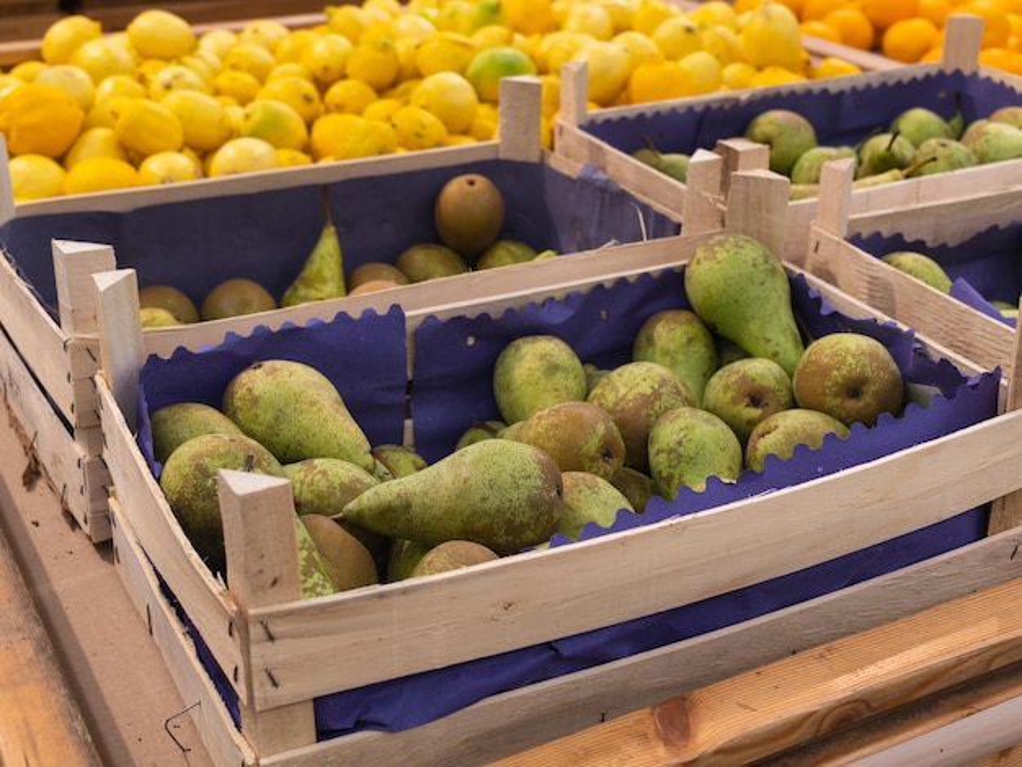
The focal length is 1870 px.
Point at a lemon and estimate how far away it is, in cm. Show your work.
Location: (350, 137)
Edges: (311, 137), (395, 137)
Size in the image = 395 - 311 = 84 px
Physical size ≈ 7.7 cm
Depth = focal length * physical size / size in the image = 1870 * 7.7 / 84 = 171.4 cm
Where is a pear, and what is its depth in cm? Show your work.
Location: (469, 498)
Edges: (342, 513), (562, 488)
Size in the image = sqrt((562 - 342)^2 + (513 - 488)^2) = 221 px
Physical size ≈ 13.2 cm
Depth = focal length * physical size / size in the image = 1870 * 13.2 / 221 = 111.7 cm
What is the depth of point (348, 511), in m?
1.117
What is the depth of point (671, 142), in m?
1.759
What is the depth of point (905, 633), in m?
1.117
